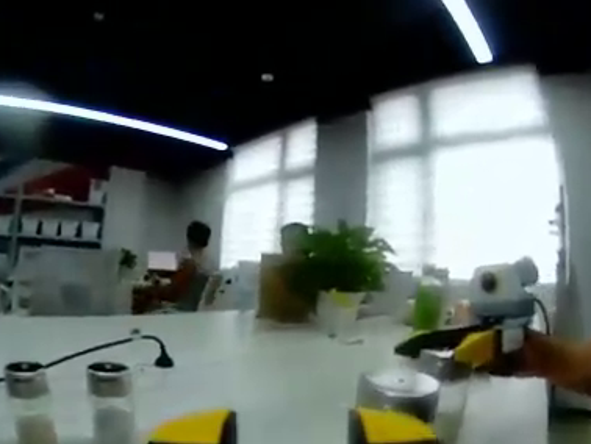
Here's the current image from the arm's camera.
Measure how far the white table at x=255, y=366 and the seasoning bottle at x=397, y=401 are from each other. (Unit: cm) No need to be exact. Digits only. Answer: 50
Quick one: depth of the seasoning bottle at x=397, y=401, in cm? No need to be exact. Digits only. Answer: 17
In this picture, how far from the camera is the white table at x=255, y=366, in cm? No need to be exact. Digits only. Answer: 60
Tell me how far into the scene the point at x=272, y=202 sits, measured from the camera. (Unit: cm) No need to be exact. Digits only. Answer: 396
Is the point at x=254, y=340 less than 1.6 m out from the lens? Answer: Yes
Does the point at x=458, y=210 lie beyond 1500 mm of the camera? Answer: Yes
